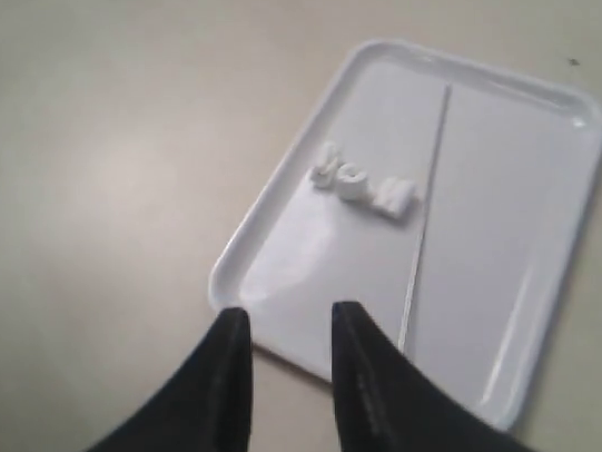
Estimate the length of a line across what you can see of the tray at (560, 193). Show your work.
Physical size ≈ 20.1 cm
Edges: (269, 179), (569, 272)
Apparent size = √((569 - 269)² + (272 - 179)²) = 314 px
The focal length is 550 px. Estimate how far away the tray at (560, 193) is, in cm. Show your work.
Distance from the camera = focal length · physical size / apparent size = 550 · 20.1 / 314 = 35.2 cm
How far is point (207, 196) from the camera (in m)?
0.400
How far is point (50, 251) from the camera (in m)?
0.390
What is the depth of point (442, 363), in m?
0.319
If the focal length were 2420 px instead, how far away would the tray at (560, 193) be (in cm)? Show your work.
Distance from the camera = focal length · physical size / apparent size = 2420 · 20.1 / 314 = 154.9 cm
